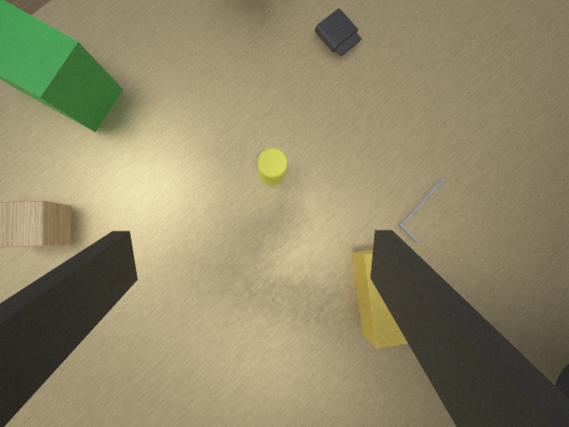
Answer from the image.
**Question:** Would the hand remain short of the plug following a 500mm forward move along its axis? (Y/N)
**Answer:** N

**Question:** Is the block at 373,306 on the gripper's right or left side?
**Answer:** right

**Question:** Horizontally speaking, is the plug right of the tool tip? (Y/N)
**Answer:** Y

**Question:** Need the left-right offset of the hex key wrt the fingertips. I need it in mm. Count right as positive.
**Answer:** +170

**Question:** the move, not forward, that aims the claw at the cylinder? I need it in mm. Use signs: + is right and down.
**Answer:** (+2, -5)

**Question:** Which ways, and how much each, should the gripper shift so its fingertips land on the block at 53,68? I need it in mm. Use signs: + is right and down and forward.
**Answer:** (-184, -92, +180)

